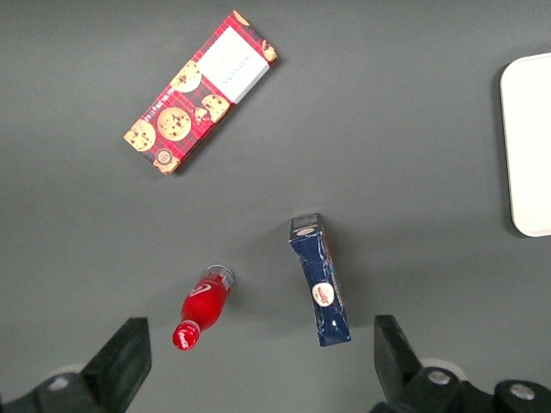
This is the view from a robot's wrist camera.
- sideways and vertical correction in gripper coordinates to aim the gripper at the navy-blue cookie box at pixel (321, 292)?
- Move the gripper 5.7 cm to the right and 12.1 cm down.
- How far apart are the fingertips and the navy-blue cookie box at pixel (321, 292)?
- 32.6 cm, roughly.
